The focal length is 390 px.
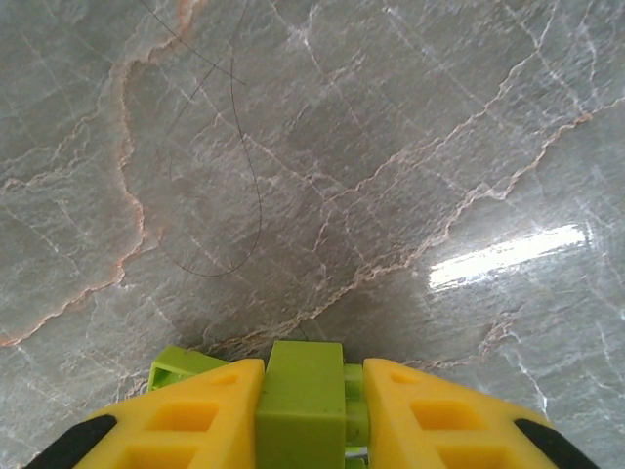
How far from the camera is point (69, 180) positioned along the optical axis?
104mm

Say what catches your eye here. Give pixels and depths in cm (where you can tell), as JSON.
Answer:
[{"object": "lime green lego", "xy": [305, 396], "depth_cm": 8.5}, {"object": "thin dark wire", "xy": [251, 176]}]

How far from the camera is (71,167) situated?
0.338 feet

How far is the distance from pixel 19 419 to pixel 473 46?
172 millimetres

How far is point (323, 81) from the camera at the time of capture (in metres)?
0.093

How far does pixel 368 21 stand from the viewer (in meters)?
0.090

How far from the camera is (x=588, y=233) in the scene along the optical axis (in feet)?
0.317

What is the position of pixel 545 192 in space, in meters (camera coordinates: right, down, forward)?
(0.059, -0.011, 0.095)

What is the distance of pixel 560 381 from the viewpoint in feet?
0.349

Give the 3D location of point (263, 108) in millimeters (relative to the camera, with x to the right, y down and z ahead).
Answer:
(-11, -32, 96)

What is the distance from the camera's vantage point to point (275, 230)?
0.337ft

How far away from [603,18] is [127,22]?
4.38 inches

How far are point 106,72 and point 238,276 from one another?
0.204 ft

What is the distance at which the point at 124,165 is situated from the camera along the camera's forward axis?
10.2 cm

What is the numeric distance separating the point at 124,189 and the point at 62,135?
0.021 metres
